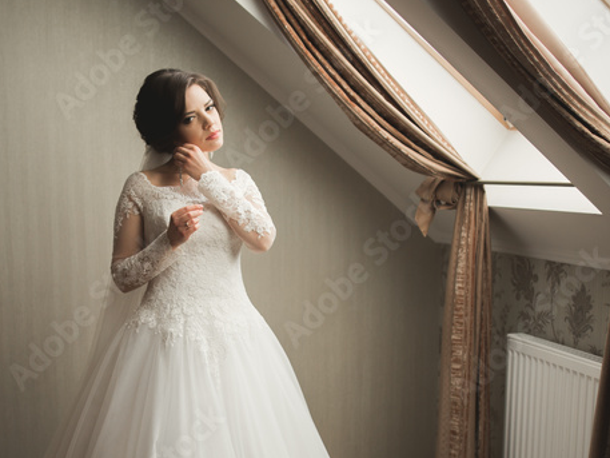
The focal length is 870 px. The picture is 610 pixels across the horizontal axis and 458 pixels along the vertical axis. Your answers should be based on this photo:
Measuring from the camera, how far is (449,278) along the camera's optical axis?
2799 millimetres

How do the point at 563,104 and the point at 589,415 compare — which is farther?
the point at 589,415

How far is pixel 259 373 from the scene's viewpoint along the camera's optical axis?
2200 millimetres

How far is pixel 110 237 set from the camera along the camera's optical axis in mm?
2951

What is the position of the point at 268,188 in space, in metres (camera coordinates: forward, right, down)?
(3.13, -0.13, -0.14)

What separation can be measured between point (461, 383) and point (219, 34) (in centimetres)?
140

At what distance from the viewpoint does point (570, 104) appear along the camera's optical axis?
6.48 ft

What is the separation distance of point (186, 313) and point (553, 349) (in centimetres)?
114

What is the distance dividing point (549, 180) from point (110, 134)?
141 cm

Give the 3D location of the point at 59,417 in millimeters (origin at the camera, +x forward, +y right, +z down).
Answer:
(2950, -865, 662)

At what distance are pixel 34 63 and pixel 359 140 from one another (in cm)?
111

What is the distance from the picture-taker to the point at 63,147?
2898mm

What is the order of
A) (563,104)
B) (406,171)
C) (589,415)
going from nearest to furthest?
1. (563,104)
2. (589,415)
3. (406,171)

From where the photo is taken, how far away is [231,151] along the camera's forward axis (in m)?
3.06

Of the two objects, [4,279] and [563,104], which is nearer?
[563,104]

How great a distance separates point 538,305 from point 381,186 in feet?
2.35

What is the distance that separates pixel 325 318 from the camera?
324cm

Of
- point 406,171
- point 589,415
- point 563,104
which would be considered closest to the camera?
point 563,104

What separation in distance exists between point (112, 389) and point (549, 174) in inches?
56.1

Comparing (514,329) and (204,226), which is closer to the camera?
(204,226)

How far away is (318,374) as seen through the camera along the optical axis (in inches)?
128

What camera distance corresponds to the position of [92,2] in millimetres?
2911

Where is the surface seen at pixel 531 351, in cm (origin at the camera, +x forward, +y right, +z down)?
(273, 69, 38)
